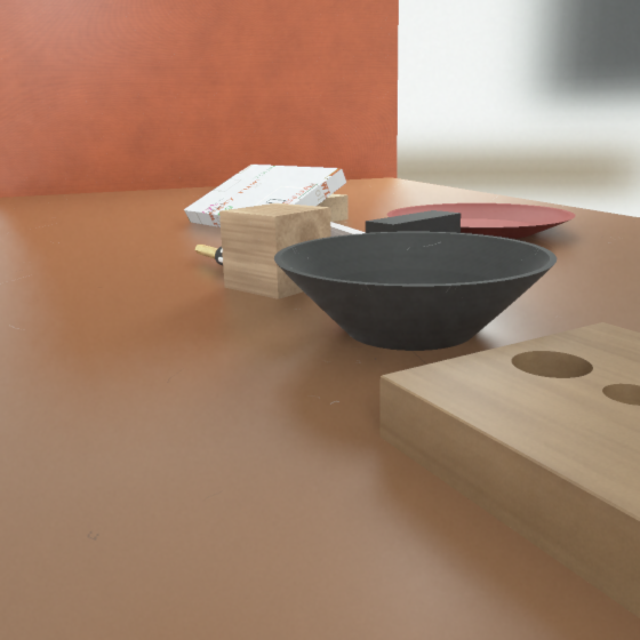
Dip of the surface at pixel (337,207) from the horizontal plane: 90 deg
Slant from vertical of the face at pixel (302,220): 0 deg
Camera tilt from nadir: 73 deg
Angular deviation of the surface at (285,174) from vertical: 65 deg
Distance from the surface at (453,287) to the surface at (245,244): 7in
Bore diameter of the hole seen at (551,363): 1in
